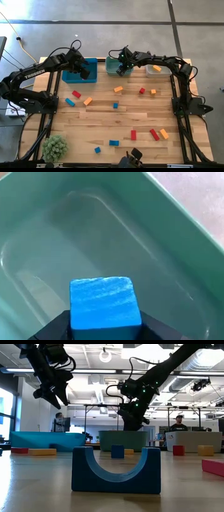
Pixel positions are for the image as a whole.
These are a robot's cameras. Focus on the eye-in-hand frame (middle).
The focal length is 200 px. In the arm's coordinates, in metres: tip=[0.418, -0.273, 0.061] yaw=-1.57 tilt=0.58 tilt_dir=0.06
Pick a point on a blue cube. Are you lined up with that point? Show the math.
Blue cube: pixel (105, 317)
Spot straight below the gripper: (103, 318)
Offset right in the picture ≈ -0.001 m
Offset up in the picture ≈ -0.001 m
Picture right, in the arm's axes = (cos(yaw), sin(yaw)) = (cos(-1.57), sin(-1.57)) = (0.001, -1.000)
Picture up, in the arm's axes = (-sin(yaw), cos(yaw)) = (1.000, 0.001)
Move = offset right * picture right + offset up * picture up = -0.001 * (0.001, -1.000) + (-0.001) * (1.000, 0.001) = (-0.001, 0.001) m
Target = tip + move = (0.418, -0.273) + (-0.001, 0.001) = (0.417, -0.272) m
Distance to move = sqrt((-0.001)^2 + 0.001^2) = 0.001 m
Lined up (within 0.02 m)? 0.001 < 0.02, so yes
